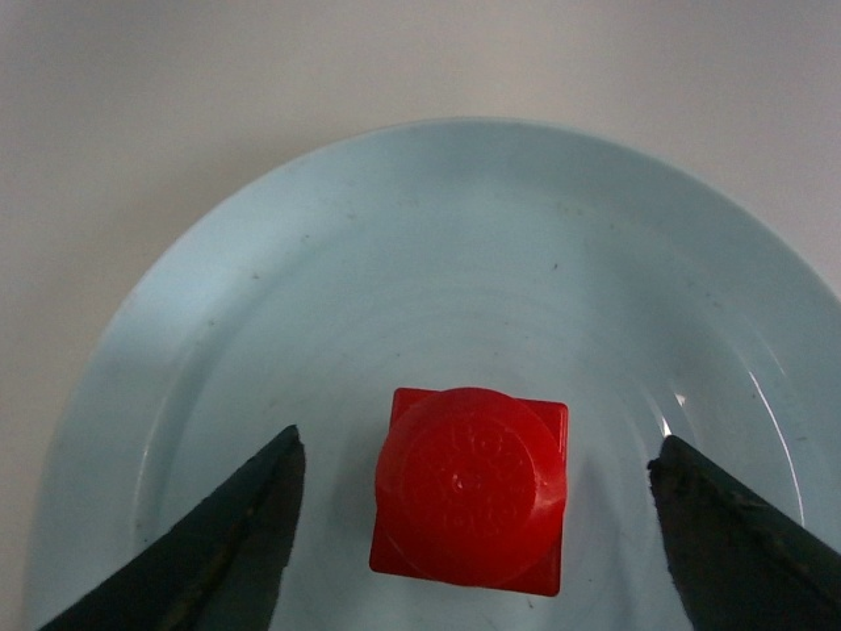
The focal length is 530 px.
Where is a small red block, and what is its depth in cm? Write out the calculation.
Pixel: (471, 466)
Opposite edges: (463, 583), (478, 388)
Apparent span = √((478 − 463)² + (583 − 388)²) = 196 px
Real span ≈ 2.8 cm
Depth = focal length × real span / apparent span = 530 × 2.8 / 196 = 7.6 cm
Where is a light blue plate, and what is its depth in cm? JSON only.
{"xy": [523, 259], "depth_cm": 14.0}
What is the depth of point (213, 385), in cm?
13.4
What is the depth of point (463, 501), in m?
0.08
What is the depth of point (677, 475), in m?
0.09
